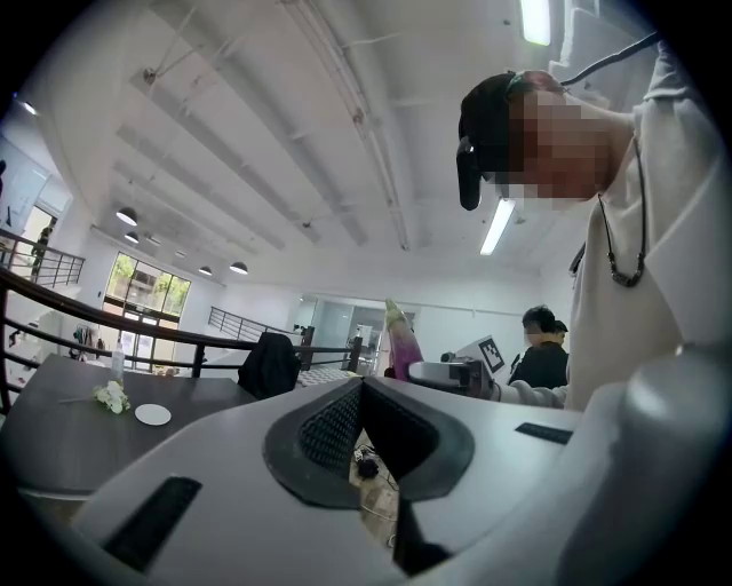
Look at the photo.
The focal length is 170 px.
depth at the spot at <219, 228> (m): 4.1
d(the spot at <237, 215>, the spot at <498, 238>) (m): 5.6
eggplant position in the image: <400, 340>
